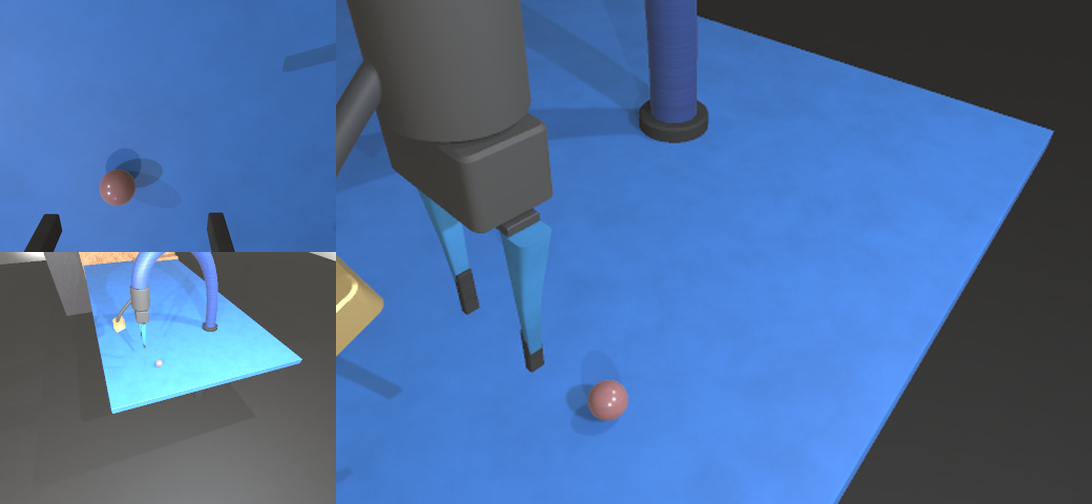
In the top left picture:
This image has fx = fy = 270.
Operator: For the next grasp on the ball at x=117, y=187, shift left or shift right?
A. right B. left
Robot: B. left
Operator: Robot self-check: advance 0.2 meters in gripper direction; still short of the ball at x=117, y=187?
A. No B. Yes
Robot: A. No
